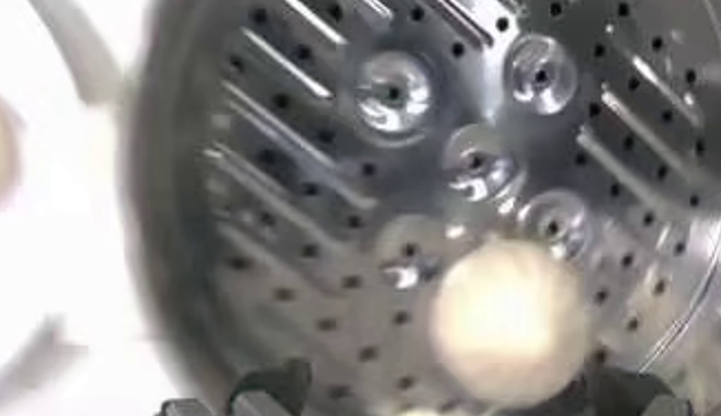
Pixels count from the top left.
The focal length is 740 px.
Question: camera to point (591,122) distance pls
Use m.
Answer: 0.349 meters

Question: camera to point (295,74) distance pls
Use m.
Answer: 0.324 meters

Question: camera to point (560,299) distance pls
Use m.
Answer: 0.326 meters

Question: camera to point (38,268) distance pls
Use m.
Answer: 0.448 meters

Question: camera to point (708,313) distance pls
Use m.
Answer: 0.350 meters

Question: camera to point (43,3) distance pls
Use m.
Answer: 0.445 meters

